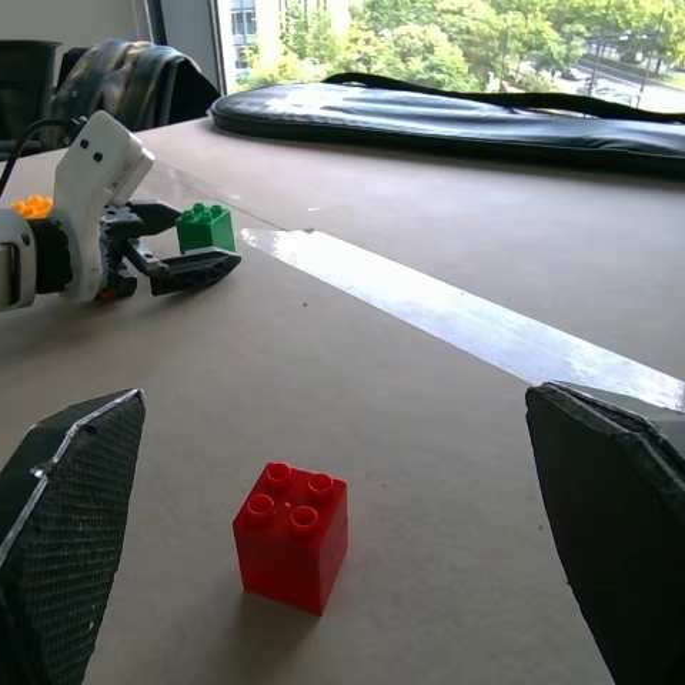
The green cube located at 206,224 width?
40 mm wide.
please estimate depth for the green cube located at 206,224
Roughly 396 mm.
